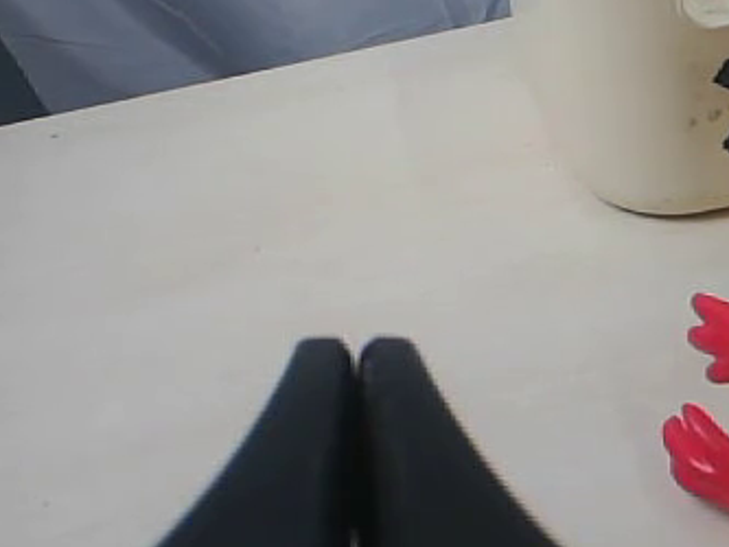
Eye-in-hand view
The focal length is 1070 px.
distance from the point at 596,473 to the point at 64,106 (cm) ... 73
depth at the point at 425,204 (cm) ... 52
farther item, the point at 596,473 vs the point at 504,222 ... point at 504,222
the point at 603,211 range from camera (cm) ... 49
